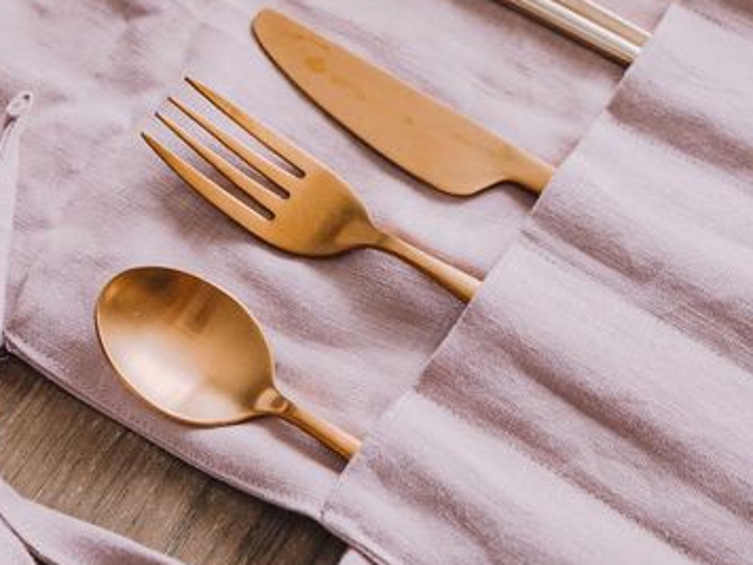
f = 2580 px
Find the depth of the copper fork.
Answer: About 26.6 inches.
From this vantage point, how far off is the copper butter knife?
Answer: Around 27.1 inches.
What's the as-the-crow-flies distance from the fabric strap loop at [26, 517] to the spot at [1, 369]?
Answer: I get 1.9 inches.
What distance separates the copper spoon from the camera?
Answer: It's roughly 25.4 inches from the lens.
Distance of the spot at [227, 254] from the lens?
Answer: 26.3 inches, roughly.
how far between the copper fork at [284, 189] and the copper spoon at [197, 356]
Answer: Around 2.1 inches, point to point.
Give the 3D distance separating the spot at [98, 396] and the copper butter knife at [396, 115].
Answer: Straight line: 4.3 inches.
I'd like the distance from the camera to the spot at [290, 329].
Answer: It's roughly 25.8 inches from the lens.
